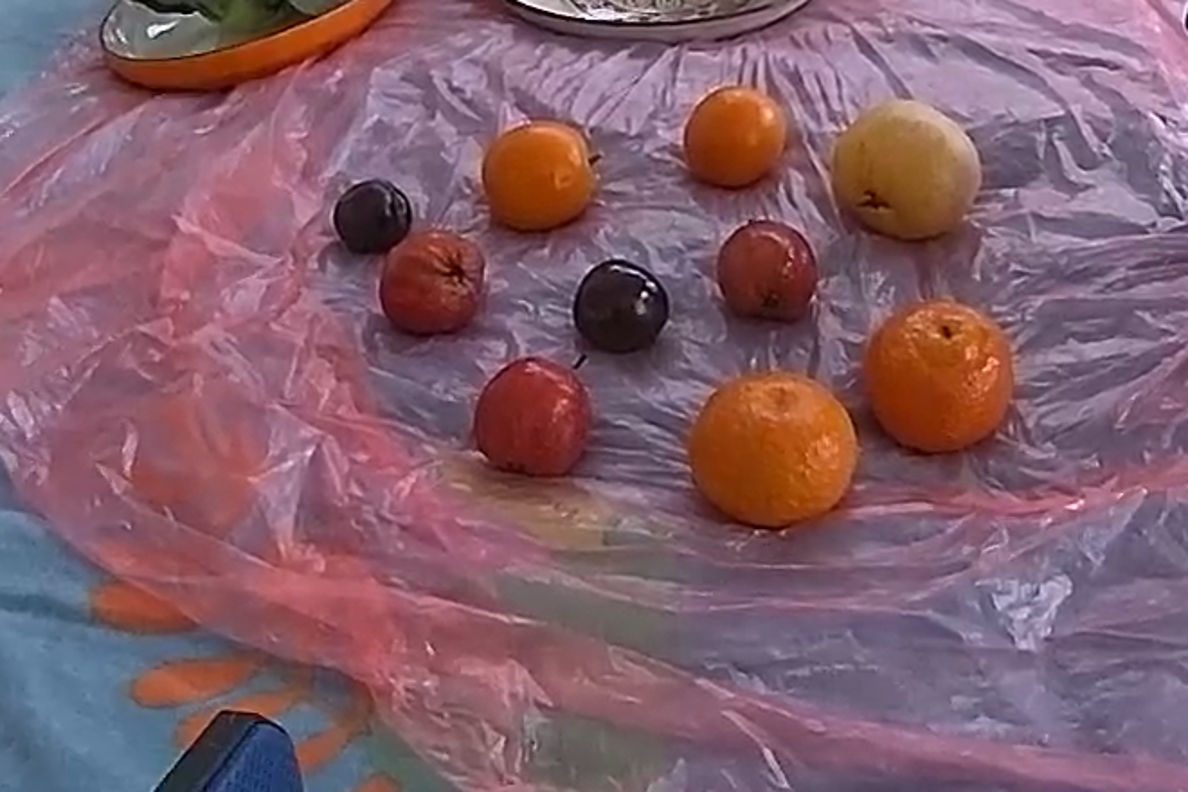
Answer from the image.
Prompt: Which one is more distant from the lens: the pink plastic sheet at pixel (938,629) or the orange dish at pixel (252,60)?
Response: orange dish

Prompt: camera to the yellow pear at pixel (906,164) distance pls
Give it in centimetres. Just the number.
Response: 37.4

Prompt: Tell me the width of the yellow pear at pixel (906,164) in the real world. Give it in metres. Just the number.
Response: 0.054

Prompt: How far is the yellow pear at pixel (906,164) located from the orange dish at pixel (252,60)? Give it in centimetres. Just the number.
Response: 31.4

